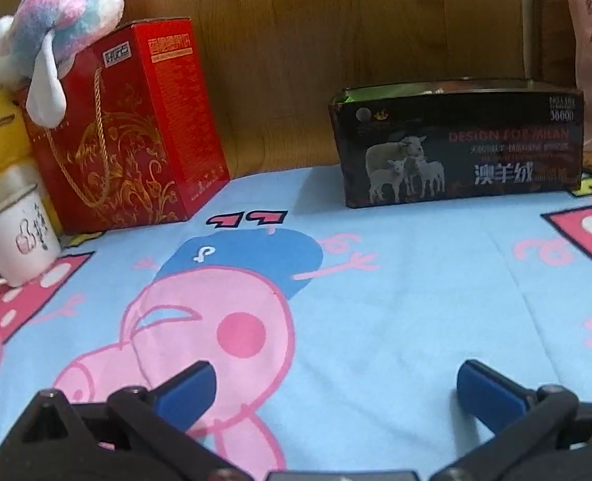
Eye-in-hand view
I want to know how far the spot at pixel (155, 384) is from the camera. Round it.
~0.18m
How much more depth does the spot at pixel (566, 75) have than the spot at pixel (108, 287)? Round it.
~0.04m
Could you estimate how far the spot at pixel (540, 18) is from the camera? Round it.
~0.31m
camera to the spot at pixel (434, 28) distance pls
Round it.
~0.35m
How far from the spot at pixel (566, 75) is the spot at pixel (155, 384)? Round it.
~0.48m
